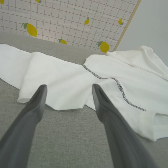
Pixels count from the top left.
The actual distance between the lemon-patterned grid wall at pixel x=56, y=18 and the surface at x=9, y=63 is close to 70 centimeters.
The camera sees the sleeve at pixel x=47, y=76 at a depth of 22 centimeters.
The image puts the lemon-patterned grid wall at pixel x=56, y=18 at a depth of 77 centimeters.
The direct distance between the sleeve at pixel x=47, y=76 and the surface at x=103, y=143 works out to 15 centimeters.
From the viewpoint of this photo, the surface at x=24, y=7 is 69 centimeters away.
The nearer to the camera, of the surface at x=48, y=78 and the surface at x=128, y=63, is the surface at x=48, y=78.
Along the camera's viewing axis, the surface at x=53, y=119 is 17 centimeters out.
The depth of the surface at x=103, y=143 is 18 centimeters.
